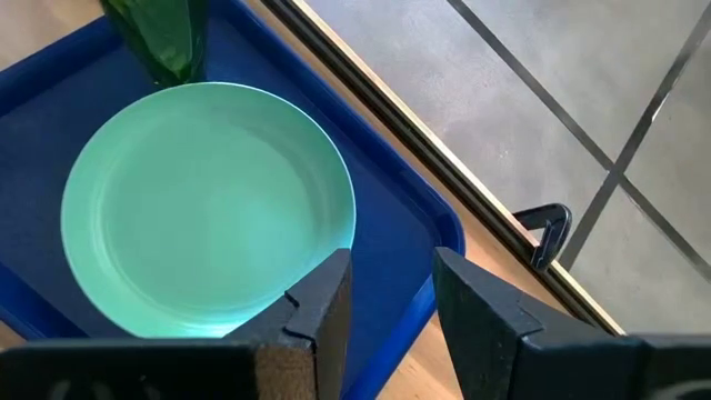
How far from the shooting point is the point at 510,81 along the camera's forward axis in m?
1.758

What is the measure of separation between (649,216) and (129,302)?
230.8cm

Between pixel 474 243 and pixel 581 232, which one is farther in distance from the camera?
pixel 581 232

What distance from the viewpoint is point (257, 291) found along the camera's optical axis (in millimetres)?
354

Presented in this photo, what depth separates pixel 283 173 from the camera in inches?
15.29

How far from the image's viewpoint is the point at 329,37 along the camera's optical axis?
0.433 m

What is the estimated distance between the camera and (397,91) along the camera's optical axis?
1.525 metres

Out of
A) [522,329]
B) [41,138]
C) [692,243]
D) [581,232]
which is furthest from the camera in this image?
[692,243]

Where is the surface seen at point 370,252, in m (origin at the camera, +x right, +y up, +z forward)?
(0.012, -0.059, 0.411)

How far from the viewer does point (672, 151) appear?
203.6 cm

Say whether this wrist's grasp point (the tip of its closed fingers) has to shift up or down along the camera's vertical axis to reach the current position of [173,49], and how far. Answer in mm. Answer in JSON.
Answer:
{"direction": "up", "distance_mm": 154}

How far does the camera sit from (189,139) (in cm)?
36.0

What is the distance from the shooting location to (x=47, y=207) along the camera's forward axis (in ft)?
1.054

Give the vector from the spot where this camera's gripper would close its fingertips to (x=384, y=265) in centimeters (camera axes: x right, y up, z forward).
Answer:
(1.8, -5.5, 30.4)

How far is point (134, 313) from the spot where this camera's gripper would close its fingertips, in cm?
28.5

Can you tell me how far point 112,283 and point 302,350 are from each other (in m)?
0.327

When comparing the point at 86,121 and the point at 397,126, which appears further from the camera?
the point at 397,126

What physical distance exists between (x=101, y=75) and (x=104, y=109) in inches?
1.46

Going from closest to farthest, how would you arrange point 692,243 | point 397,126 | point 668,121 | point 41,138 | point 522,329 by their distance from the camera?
point 522,329 → point 41,138 → point 397,126 → point 692,243 → point 668,121

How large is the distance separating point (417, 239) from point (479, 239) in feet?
0.296

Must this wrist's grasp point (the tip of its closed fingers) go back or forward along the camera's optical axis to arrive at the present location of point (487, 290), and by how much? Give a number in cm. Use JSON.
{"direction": "back", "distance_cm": 3.3}

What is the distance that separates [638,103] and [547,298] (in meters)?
2.164

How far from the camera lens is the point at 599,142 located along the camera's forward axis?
1.861 m

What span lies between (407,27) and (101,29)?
4.898ft

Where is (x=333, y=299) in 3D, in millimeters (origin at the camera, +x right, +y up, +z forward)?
(-5, -19, 71)

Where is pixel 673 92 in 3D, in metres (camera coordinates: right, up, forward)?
(1.903, 0.658, 2.161)

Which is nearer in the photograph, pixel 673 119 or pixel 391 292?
pixel 391 292
